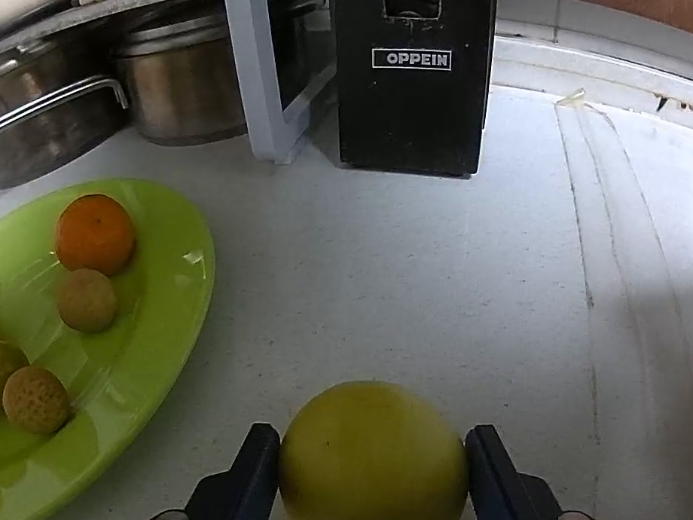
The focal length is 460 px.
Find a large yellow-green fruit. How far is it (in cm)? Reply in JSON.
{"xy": [375, 473], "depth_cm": 9.8}
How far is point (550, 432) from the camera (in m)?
0.150
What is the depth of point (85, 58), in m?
0.273
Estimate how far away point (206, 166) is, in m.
0.281
